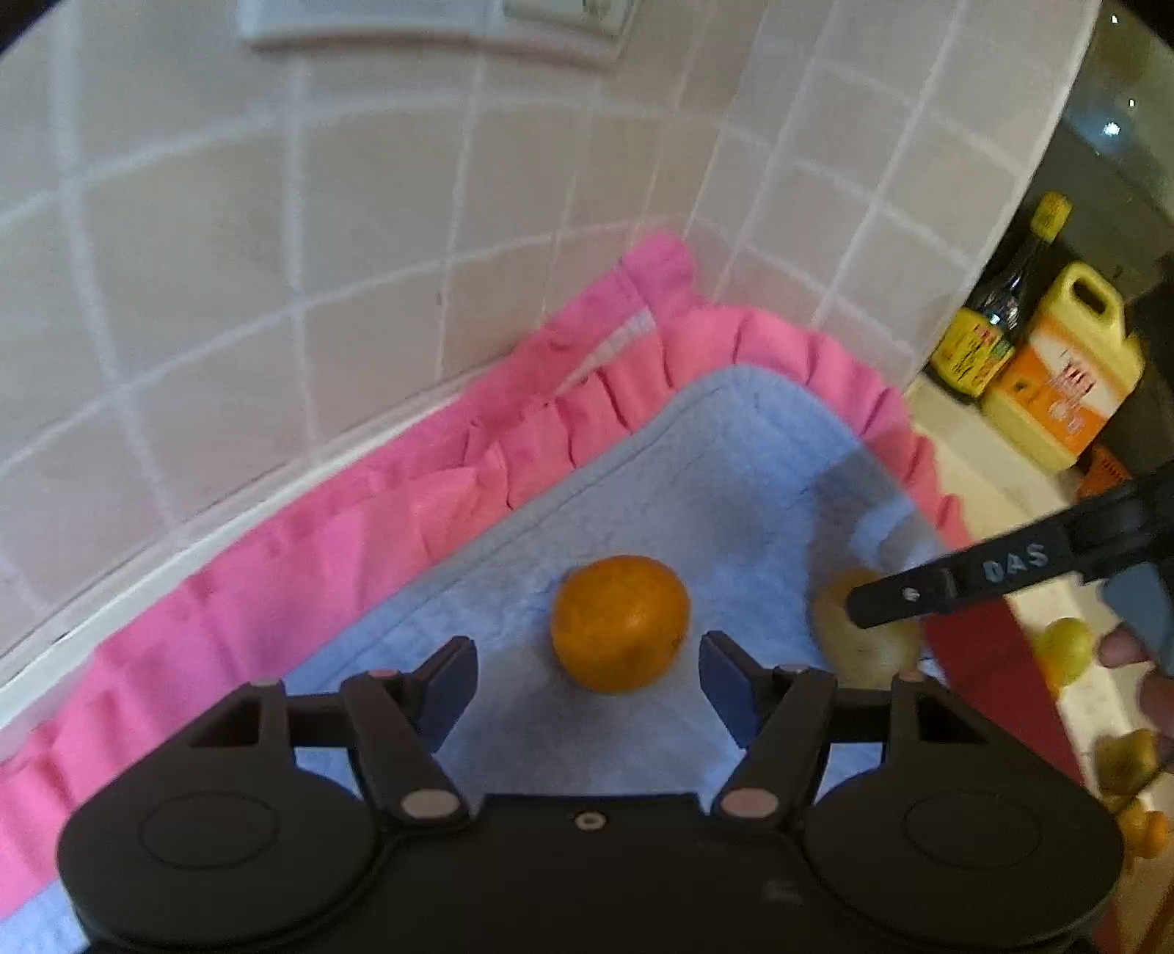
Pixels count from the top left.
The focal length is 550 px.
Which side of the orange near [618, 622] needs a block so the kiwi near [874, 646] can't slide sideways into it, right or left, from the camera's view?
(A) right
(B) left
(A) right
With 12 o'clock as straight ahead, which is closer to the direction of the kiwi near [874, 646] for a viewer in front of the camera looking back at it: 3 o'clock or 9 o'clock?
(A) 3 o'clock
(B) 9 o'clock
(B) 9 o'clock
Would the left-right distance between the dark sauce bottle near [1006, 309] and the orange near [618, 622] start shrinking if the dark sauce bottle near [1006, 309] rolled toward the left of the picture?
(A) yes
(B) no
(A) yes
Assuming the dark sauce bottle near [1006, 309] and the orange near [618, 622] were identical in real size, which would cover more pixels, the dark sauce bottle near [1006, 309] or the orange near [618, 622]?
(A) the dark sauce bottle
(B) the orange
(B) the orange
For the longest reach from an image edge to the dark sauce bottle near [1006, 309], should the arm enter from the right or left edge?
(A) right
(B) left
(B) left
